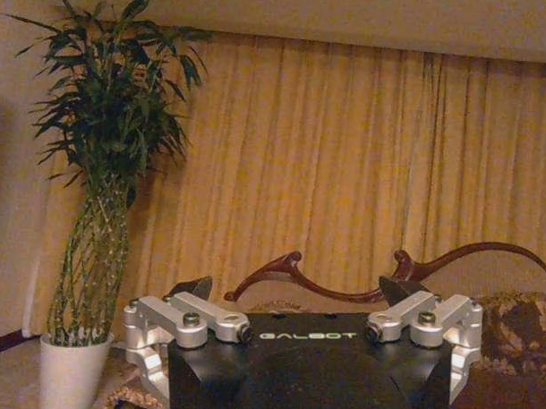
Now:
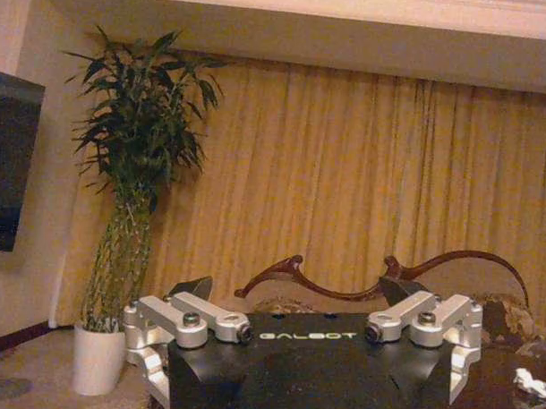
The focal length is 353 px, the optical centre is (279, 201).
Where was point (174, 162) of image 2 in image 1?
[155, 149]
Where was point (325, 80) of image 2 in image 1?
[322, 55]
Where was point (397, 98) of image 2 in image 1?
[403, 75]
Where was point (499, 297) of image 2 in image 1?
[530, 296]
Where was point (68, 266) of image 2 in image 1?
[41, 268]
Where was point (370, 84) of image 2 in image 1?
[372, 59]
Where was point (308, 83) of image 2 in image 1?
[303, 60]
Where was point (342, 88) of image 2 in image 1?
[341, 64]
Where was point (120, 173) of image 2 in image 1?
[89, 161]
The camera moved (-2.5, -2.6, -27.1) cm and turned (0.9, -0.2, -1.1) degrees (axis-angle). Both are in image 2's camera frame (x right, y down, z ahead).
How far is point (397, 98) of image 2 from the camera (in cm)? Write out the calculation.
Match in image 1: (403, 75)
Lens distortion: small
Corrected for the turn = (403, 75) rotated by (-0.9, 0.2, 1.1) degrees = (406, 83)
Parallax in y = 83 − 98 = -15 px
Pixels from centre = 83 − 201 = -118 px
Depth = (focal length × move down − pixels from centre × move ahead) / parallax = (353 × (-2.6) − (-118) × (-27.1)) / (-15) = (-917.8 − 3197.8) / (-15) = -4115.6 / (-15) = 274.4 cm
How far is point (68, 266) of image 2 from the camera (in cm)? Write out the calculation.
Match in image 1: (41, 268)
Lens distortion: small
Corrected for the turn = (41, 268) rotated by (-0.9, 0.2, 1.1) degrees = (41, 269)
Parallax in x = 41 − 68 = -27 px
Pixels from centre = 41 − 279 = -238 px
Depth = (focal length × move right − pixels from centre × move ahead) / parallax = (353 × (-2.5) − (-238) × (-27.1)) / (-27) = (-882.5 − 6449.8) / (-27) = -7332.3 / (-27) = 271.6 cm
